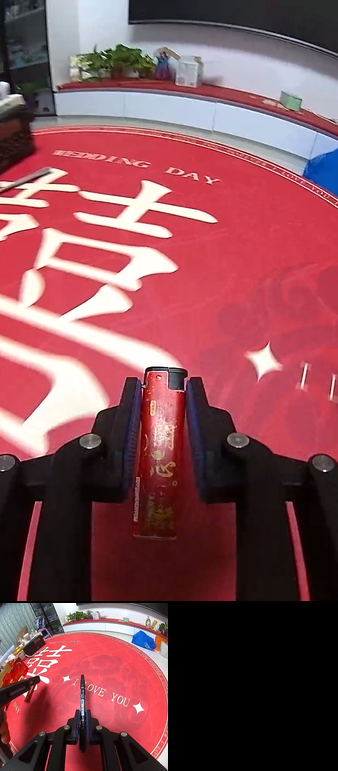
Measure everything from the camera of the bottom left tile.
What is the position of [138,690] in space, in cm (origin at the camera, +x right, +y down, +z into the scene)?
(12.7, 0.5, 15.5)

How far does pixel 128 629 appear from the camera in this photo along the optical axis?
0.970 metres

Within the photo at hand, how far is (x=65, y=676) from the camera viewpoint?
22.3 cm

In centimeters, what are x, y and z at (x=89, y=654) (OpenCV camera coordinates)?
(1.9, -11.4, 26.0)

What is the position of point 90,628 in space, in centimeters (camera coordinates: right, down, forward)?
(13.9, -123.1, 134.5)

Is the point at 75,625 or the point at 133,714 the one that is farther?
the point at 75,625

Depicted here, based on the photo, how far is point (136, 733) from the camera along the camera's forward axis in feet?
0.353

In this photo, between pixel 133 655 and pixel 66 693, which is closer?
pixel 66 693

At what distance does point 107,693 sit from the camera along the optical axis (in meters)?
0.168

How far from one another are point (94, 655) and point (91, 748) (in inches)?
10.21

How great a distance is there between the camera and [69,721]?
0.092 metres

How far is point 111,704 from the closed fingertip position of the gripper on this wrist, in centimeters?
6.3

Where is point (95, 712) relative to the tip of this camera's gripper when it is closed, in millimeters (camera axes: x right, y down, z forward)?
(24, 8, 23)

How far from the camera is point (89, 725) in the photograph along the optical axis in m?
0.079

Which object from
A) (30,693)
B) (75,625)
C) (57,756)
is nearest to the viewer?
(57,756)

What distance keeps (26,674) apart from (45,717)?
0.261 metres

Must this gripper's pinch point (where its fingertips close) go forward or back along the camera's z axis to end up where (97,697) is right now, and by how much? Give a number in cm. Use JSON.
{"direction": "forward", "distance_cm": 4.1}

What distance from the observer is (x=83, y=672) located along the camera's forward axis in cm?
21.6

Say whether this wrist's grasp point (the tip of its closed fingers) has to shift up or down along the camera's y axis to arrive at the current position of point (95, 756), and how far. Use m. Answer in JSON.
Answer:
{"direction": "down", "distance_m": 0.082}

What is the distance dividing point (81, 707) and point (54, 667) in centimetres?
19.8

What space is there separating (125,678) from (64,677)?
0.540 ft

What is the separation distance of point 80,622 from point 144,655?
169.1 centimetres

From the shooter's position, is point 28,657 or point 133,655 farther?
point 28,657

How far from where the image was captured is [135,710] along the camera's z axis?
13.3 cm

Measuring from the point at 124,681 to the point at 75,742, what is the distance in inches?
6.60

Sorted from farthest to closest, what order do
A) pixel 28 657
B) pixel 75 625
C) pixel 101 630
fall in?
pixel 75 625
pixel 101 630
pixel 28 657

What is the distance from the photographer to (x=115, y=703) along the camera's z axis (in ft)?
0.500
